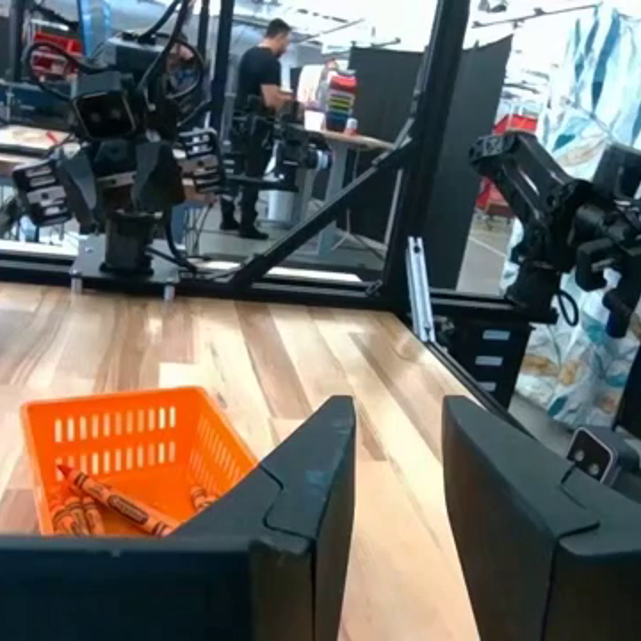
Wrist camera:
### The orange basket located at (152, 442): how far in front of the fingers, along the direction the hand points? I need it in inches. A rough figure will do. Just the number.
9

### how much sideways and how much vertical for the gripper to target the orange basket
I need it in inches. A rough figure will do.
left 6, then down 6

